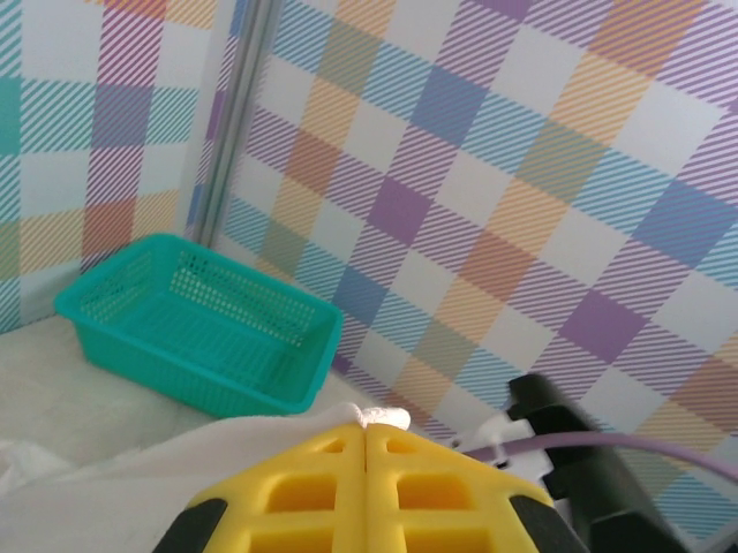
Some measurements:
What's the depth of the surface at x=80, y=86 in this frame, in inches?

Approximately 21.3 inches.

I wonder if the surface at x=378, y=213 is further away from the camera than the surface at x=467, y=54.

Yes

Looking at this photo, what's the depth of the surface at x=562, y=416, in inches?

The camera is 10.1 inches from the surface at x=562, y=416.

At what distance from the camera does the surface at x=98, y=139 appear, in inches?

The depth is 23.6 inches.

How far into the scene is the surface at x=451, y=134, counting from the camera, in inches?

26.2 inches or so.

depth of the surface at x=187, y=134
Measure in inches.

About 29.0 inches.

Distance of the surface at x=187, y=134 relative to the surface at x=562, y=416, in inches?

Roughly 27.6 inches in a straight line.

